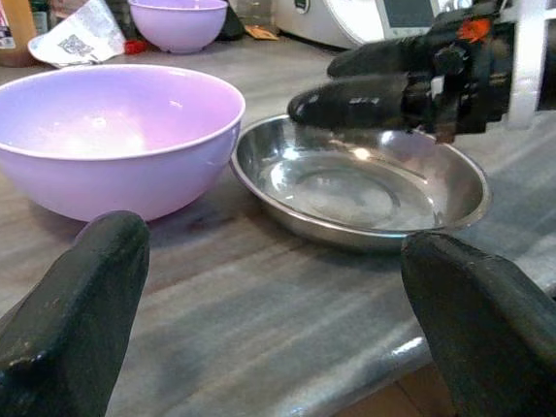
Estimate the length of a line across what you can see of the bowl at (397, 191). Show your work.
True size ≈ 13.6 cm
Edges: (235, 172), (489, 202)
Size in the image = √((489 - 235)² + (202 - 172)²) = 256 px
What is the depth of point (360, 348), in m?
0.164
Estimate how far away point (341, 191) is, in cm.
26.2
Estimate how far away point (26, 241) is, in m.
0.209
